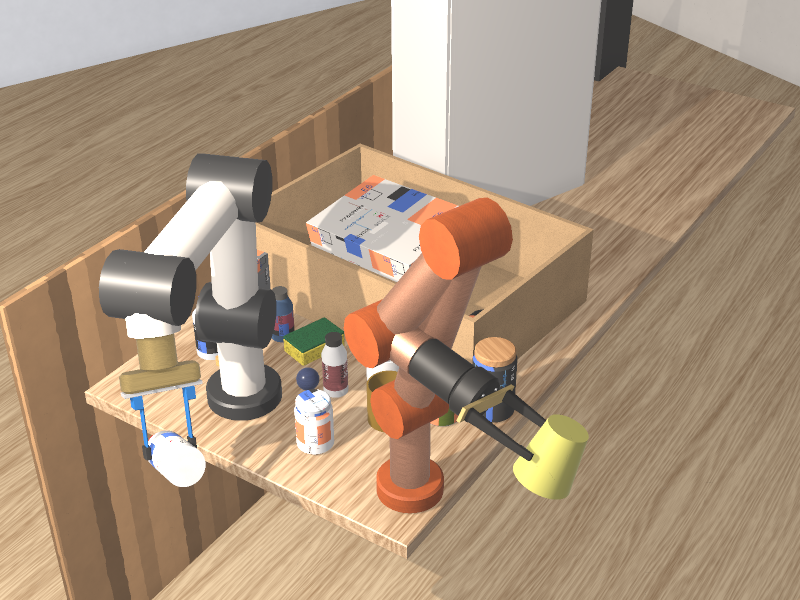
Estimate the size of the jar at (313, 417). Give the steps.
Real size ≈ 11.0 cm
Edge pixels: (312, 389), (316, 453)
Size in pixels = √((316 − 312)² + (453 − 389)²) = 64 px
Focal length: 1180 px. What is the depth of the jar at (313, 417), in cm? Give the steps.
Distance from the camera = focal length × real size ÷ size in pixels = 1180 × 11.0 ÷ 64 = 202.8 cm
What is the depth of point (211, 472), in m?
2.929
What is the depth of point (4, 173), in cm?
469.7
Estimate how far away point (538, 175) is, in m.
2.694
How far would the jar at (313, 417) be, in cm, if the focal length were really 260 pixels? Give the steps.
Distance from the camera = focal length × real size ÷ size in pixels = 260 × 11.0 ÷ 64 = 44.7 cm
